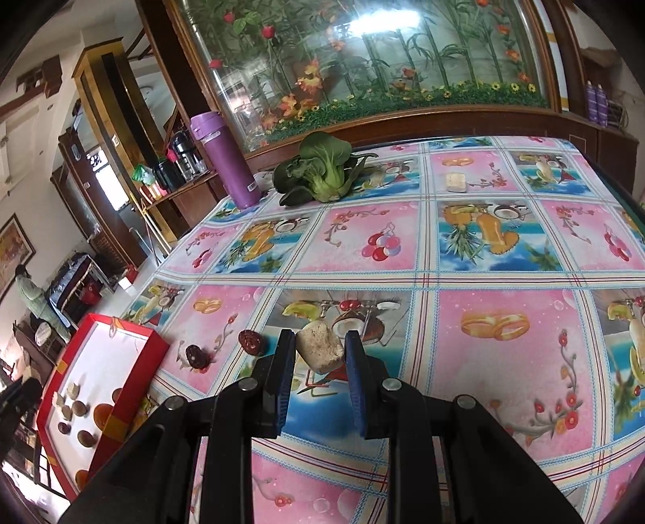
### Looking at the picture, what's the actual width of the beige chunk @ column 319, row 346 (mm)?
Roughly 20 millimeters.

